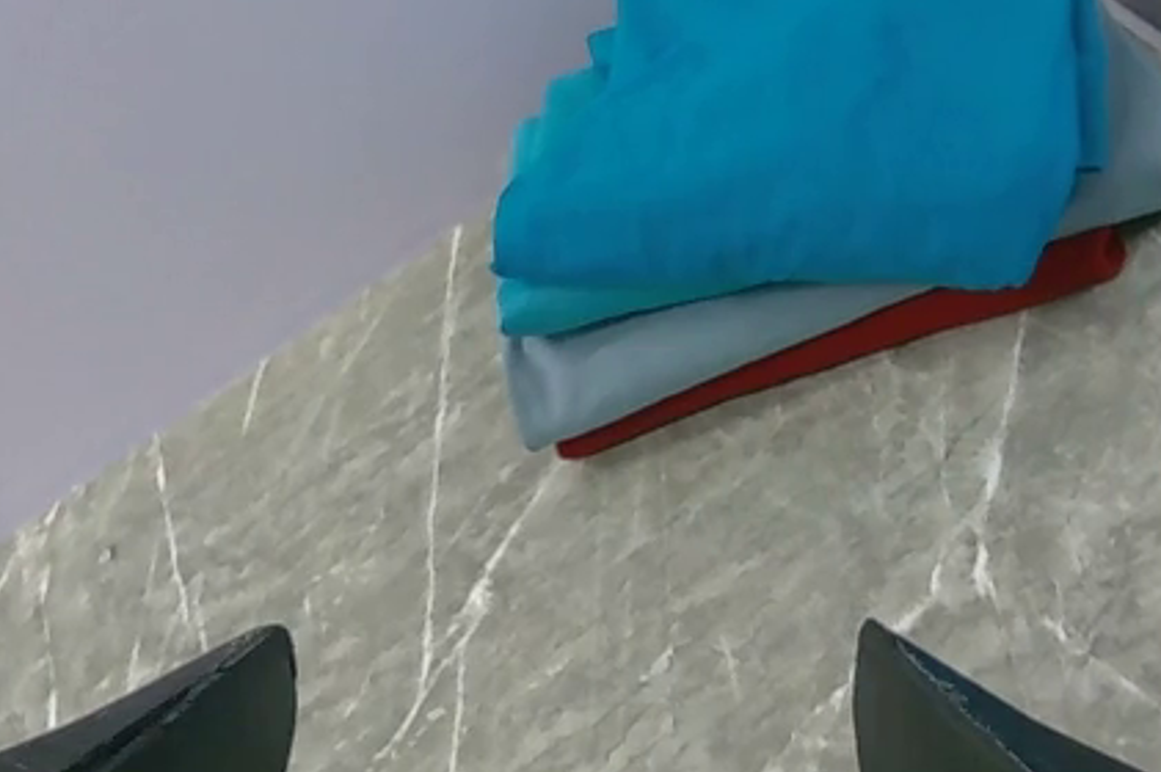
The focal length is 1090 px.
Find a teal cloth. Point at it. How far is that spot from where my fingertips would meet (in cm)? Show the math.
Where the fingertips would meet: pixel (569, 656), depth ≈ 14.9 cm
Teal cloth: pixel (845, 97), depth ≈ 37.8 cm
Ahead = object depth − fingertip depth = 37.8 − 14.9 = 22.9 cm
Right of the fingertips ≈ 8.8 cm
Down from the fingertips ≈ -16.7 cm
Total distance = √(ahead² + right² + down²) = √(22.9² + 8.8² + (-16.7)²) = 29.7 cm
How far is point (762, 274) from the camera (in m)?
0.395
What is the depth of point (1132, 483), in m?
0.361
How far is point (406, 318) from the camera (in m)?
0.624
